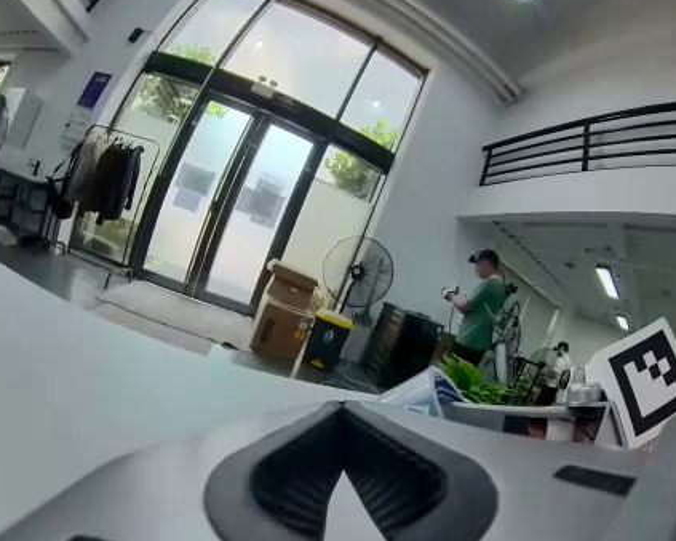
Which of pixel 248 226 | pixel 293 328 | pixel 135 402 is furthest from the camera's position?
pixel 248 226

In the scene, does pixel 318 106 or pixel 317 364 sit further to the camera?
pixel 318 106

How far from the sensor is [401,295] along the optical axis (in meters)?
3.131

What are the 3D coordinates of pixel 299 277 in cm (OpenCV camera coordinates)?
(-40.4, 7.4, 251.9)

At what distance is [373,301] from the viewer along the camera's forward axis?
112.37 inches

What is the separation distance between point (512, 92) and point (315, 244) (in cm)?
405.1

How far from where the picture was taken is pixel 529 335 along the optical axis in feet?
14.460

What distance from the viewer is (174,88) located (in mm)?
2274

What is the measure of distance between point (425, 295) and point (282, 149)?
2.688 m

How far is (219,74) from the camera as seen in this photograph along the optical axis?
2366 mm

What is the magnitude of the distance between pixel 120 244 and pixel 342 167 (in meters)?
2.957

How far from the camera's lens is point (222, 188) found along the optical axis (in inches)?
103.76

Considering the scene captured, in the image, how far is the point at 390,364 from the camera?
235.6 cm

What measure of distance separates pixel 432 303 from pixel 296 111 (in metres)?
3.128

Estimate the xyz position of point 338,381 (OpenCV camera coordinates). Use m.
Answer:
(-0.001, 1.050, 2.140)

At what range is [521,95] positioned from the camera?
2882 mm

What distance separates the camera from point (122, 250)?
2.372 metres

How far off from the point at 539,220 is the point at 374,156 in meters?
2.183

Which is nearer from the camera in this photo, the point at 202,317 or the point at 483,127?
the point at 202,317

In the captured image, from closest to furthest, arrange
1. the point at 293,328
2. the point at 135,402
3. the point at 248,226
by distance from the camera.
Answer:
the point at 135,402
the point at 293,328
the point at 248,226

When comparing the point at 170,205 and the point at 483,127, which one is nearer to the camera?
the point at 170,205

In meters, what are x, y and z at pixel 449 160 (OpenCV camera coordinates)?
(1.586, -1.580, 3.132)

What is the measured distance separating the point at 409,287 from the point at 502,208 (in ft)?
5.109
